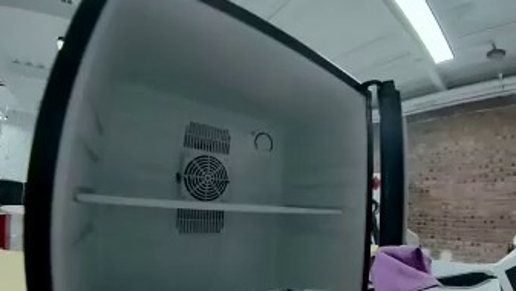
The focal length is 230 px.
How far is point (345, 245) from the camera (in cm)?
36.9
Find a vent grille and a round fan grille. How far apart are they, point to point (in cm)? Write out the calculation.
Vent grille: pixel (201, 135), depth ≈ 40.2 cm
Round fan grille: pixel (204, 176), depth ≈ 38.9 cm
Offset in the image plane ≈ 7.7 cm
Depth offset = 40.2 - 38.9 = 1.3 cm
Straight-line distance = √(offset in the image plane² + depth offset²) = √(7.7² + 1.3²) = 7.8 cm
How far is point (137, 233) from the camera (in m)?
0.321
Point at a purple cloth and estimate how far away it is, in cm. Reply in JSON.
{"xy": [401, 270], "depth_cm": 23.3}
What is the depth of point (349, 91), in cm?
36.0
